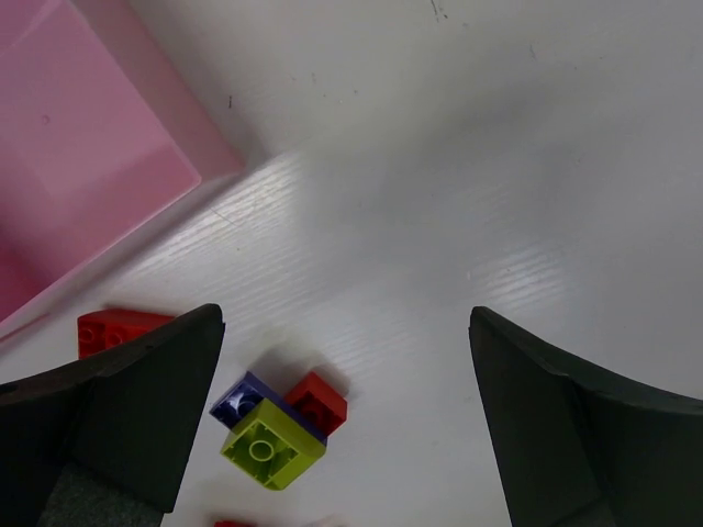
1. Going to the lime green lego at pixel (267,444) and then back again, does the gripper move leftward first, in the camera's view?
yes
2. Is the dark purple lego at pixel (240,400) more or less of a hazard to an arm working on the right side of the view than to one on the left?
less
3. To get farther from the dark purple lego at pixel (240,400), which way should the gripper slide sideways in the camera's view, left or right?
right
